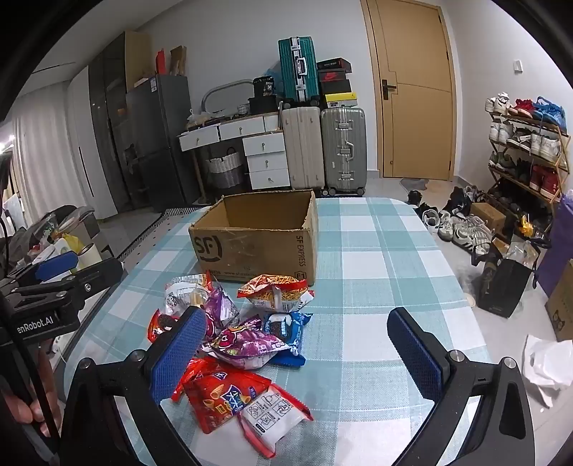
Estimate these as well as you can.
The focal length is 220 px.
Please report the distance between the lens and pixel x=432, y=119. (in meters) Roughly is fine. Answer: ~1.8 m
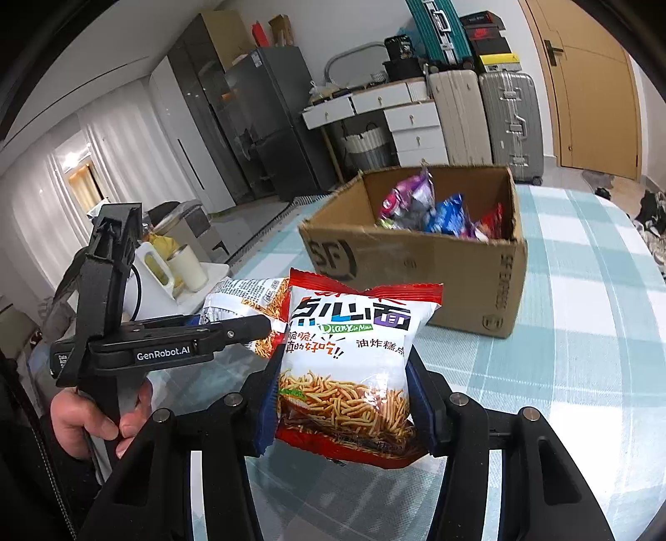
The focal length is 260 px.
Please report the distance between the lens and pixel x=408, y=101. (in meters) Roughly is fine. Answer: ~1.4 m
